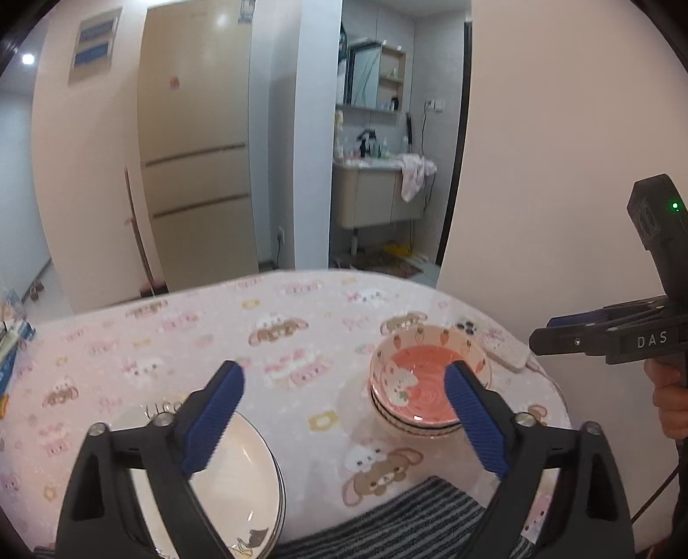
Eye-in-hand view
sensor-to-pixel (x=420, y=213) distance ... 197.2 centimetres.
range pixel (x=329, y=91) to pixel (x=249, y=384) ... 143.7 centimetres.
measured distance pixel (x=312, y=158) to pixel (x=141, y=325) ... 122.8 centimetres.
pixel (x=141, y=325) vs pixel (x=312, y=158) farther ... Pixel (x=312, y=158).
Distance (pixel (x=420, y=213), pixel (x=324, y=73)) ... 123.7 centimetres.
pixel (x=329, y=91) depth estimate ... 118.7 centimetres.
